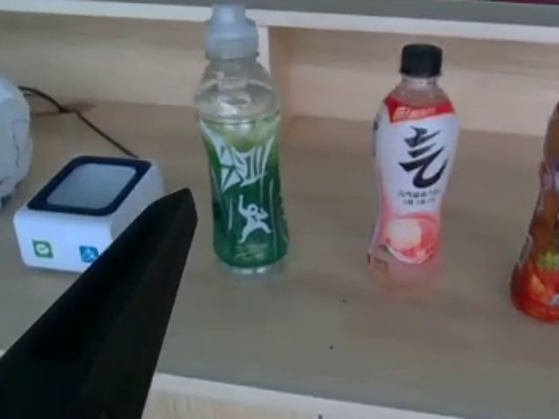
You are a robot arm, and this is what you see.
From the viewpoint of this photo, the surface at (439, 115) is 31.8 cm away.
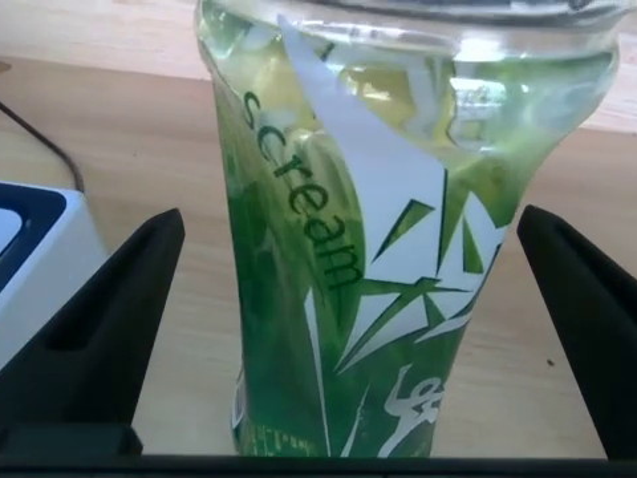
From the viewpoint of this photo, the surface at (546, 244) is 10.8 cm away.
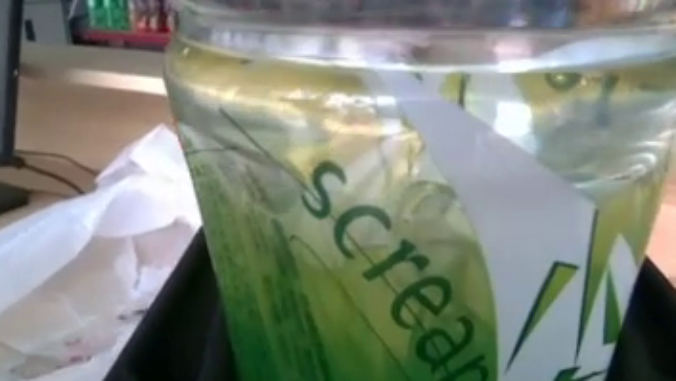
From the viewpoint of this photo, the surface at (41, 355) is 48.5 cm away.
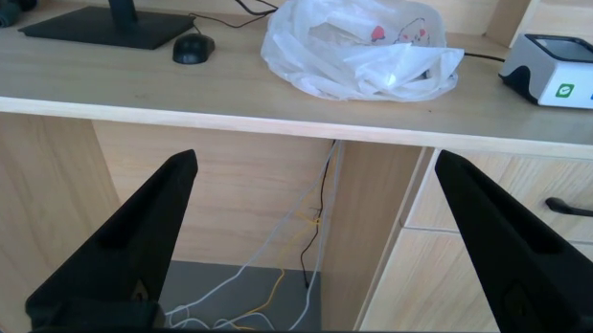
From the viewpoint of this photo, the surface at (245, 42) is 57.4 cm away.
